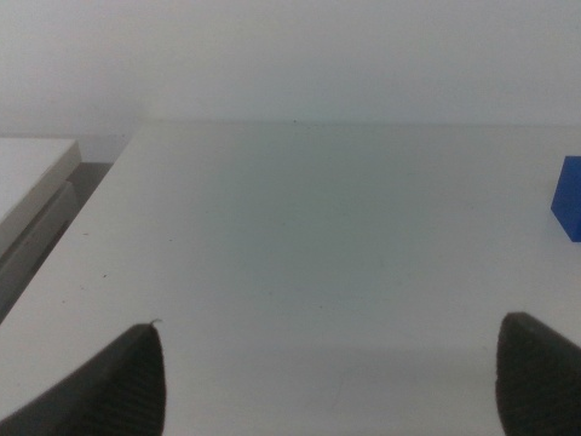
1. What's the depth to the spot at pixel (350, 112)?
approximately 60.5 centimetres
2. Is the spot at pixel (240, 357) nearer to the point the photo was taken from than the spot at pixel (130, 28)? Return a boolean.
true
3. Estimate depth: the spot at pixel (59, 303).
approximately 36.8 centimetres
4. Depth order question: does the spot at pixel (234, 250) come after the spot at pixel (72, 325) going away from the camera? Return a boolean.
true
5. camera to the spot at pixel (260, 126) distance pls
approximately 61.4 centimetres
